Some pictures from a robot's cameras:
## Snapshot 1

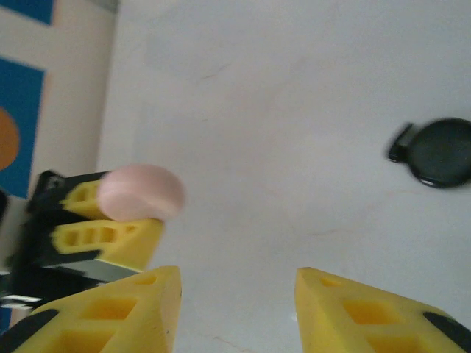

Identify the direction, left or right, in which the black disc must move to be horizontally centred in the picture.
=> left
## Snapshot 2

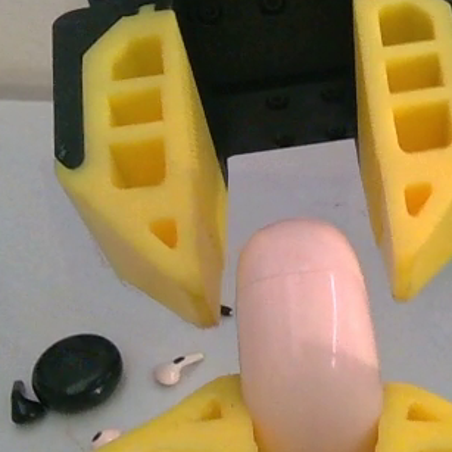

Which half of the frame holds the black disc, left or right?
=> left
